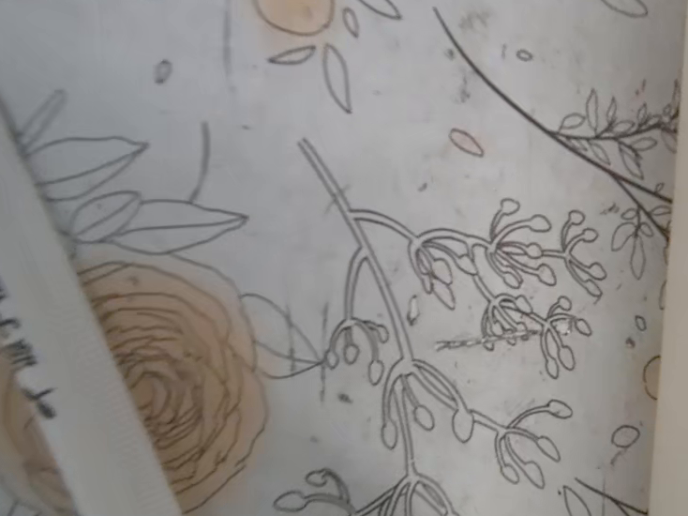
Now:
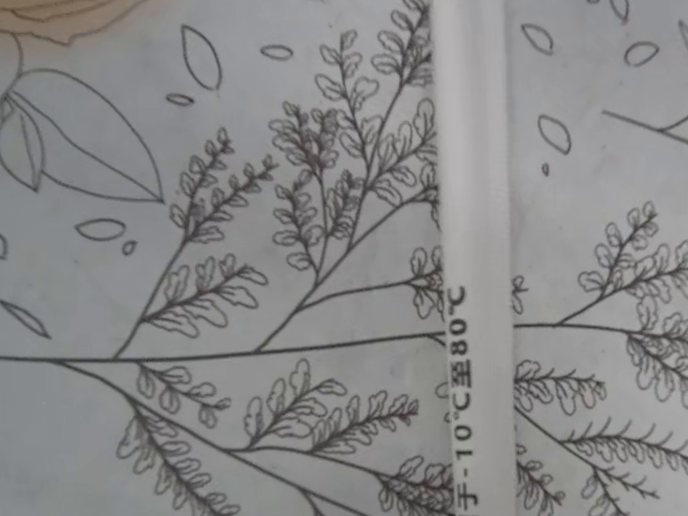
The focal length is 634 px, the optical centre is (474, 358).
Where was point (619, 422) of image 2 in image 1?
out of view
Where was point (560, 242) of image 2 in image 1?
out of view
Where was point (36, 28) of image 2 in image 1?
out of view
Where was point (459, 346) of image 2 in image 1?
out of view
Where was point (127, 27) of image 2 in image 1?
out of view
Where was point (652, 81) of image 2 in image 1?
out of view
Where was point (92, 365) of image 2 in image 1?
out of view
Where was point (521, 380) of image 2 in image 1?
out of view
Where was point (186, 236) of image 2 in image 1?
out of view
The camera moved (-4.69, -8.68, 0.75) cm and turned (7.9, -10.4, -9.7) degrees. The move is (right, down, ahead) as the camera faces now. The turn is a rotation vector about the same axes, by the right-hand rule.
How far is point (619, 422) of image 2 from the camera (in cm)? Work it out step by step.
In image 1: out of view, so can't triangulate
Estimated depth ≈ 10.2 cm
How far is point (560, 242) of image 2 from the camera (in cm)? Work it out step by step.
In image 1: out of view, so can't triangulate
Estimated depth ≈ 10.1 cm
